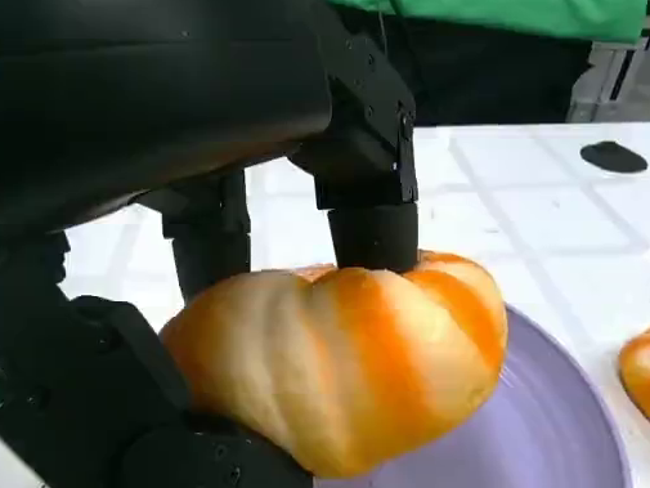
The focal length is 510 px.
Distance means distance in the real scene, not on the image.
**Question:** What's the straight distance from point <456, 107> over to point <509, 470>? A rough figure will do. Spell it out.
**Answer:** fifty-five centimetres

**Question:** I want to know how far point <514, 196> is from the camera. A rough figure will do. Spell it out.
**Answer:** forty centimetres

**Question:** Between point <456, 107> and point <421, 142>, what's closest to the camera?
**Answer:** point <421, 142>

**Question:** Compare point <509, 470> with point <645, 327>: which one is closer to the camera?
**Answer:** point <509, 470>

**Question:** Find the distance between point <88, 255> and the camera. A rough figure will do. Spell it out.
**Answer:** thirty-three centimetres

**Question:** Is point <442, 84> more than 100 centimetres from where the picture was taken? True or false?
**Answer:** false

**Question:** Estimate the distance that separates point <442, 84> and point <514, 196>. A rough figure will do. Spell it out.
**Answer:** thirty-one centimetres

